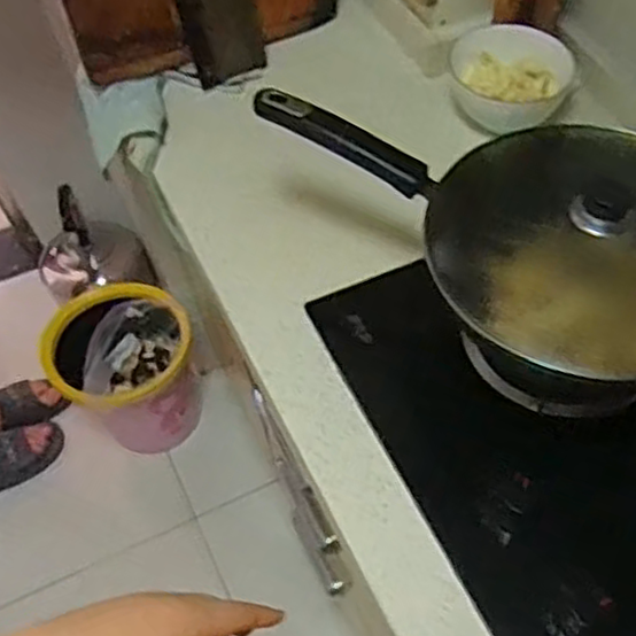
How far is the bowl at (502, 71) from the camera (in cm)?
97.4
